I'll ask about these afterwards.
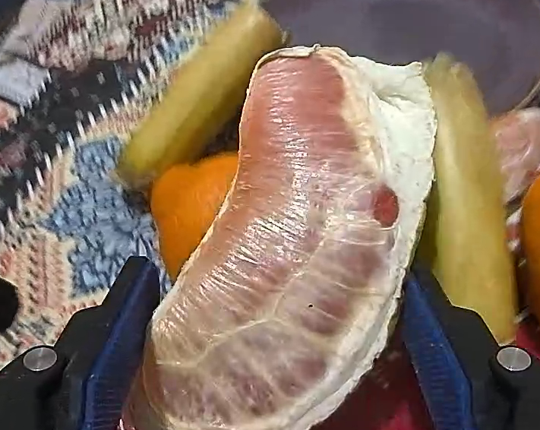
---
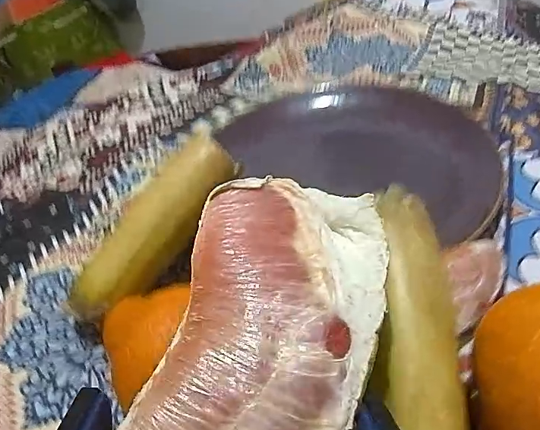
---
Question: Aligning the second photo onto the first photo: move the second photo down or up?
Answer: up

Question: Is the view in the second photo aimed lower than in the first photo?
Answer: no

